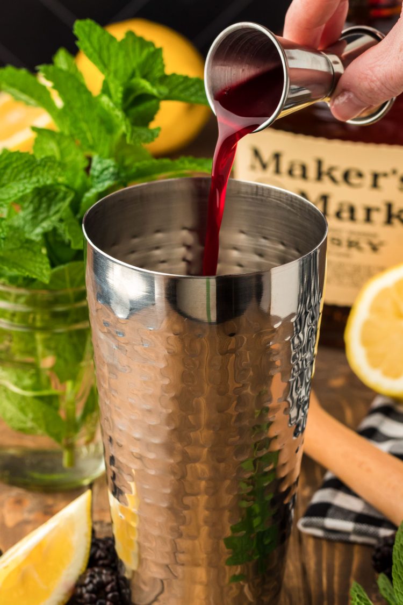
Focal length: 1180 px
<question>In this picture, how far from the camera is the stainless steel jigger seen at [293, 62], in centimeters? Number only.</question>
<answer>39.5</answer>
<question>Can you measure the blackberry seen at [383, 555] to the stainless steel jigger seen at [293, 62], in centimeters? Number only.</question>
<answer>19.2</answer>
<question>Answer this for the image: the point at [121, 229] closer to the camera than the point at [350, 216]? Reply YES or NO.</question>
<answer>YES</answer>
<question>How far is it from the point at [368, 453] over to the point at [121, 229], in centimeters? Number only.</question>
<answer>14.2</answer>
